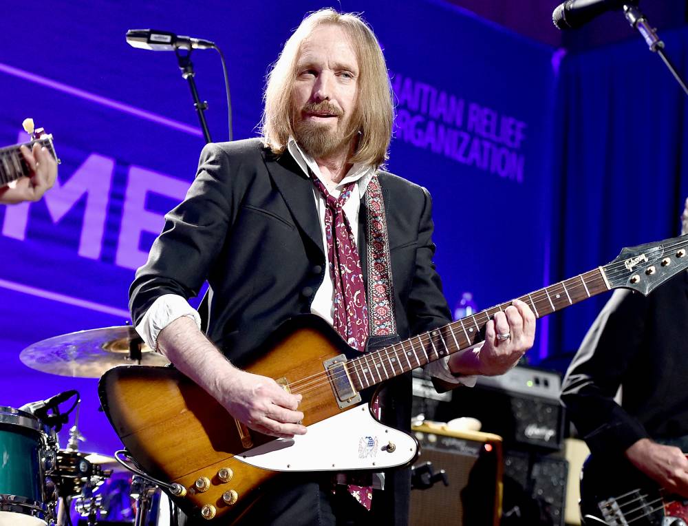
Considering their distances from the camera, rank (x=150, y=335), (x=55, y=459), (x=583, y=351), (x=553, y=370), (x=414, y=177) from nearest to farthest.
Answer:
(x=150, y=335) < (x=55, y=459) < (x=583, y=351) < (x=553, y=370) < (x=414, y=177)

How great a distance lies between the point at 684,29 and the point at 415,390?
3673 mm

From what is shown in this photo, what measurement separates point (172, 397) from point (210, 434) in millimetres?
144

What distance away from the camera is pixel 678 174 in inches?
254

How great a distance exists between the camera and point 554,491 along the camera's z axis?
4.82 meters

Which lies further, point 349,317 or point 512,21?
point 512,21

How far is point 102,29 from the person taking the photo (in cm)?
500

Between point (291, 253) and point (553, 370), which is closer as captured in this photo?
point (291, 253)

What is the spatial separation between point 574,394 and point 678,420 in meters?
0.46

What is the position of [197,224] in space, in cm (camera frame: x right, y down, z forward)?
(-41, -11, 242)

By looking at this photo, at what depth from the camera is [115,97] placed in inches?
197

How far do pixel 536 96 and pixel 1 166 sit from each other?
18.8 feet

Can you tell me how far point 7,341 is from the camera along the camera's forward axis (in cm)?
451

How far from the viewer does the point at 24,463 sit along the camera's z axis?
3.20m

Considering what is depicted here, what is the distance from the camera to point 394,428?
233 centimetres

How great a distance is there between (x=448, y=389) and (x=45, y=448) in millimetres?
1656

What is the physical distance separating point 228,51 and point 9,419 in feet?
9.89

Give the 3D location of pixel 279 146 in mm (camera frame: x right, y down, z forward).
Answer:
(-196, -353, 2654)

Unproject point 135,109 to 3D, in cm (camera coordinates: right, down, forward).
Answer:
(-121, -89, 506)

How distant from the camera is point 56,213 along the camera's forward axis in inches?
185

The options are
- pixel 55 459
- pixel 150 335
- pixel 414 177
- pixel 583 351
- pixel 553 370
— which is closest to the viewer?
pixel 150 335

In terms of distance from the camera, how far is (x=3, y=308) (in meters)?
4.51

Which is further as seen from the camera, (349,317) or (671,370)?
(671,370)
